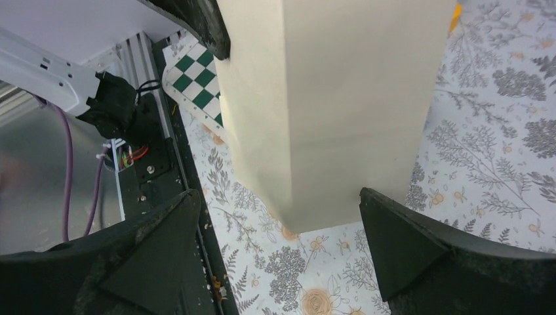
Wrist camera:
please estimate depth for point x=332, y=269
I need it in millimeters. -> Depth: 393 millimeters.
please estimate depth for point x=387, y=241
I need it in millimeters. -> Depth: 110 millimeters.
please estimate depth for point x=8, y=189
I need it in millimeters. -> Depth: 615 millimeters.
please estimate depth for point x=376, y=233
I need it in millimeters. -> Depth: 123 millimeters.
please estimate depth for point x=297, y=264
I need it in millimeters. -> Depth: 407 millimeters.
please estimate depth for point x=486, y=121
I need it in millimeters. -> Depth: 412 millimeters.
